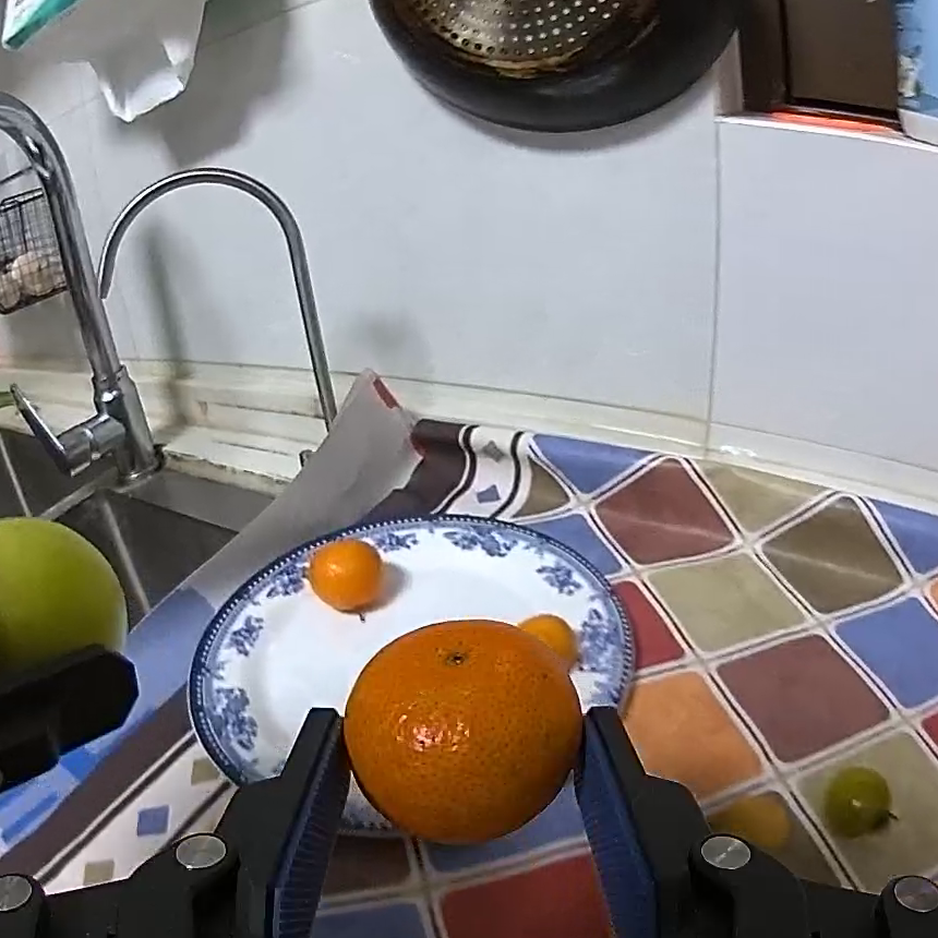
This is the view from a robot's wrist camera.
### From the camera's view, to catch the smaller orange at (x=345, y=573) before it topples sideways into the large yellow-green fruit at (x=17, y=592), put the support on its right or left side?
Left

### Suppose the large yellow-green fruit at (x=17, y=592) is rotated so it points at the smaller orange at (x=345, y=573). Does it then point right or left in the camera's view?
Right

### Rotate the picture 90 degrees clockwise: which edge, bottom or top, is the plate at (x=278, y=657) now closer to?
Top

